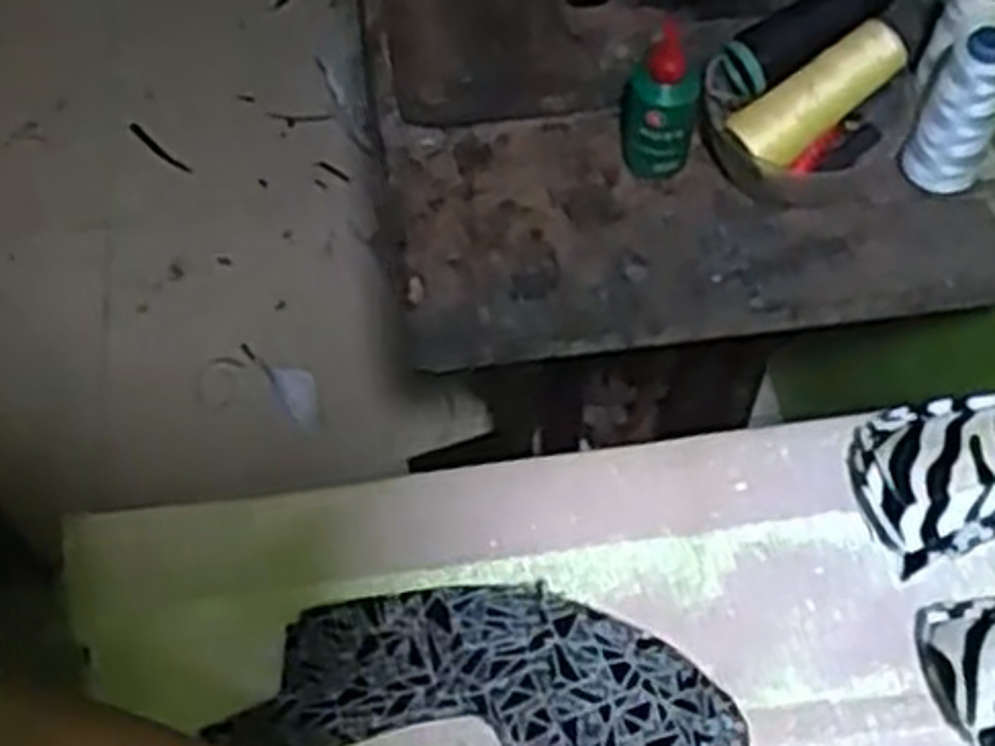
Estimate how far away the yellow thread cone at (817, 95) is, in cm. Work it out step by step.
Edge pixels: (747, 153), (895, 31)
Real size ≈ 11.4 cm
Apparent size = √((895 − 747)² + (153 − 31)²) = 192 px
Focal length ≈ 1330 px
Depth = focal length × real size / apparent size = 1330 × 11.4 / 192 = 79.0 cm
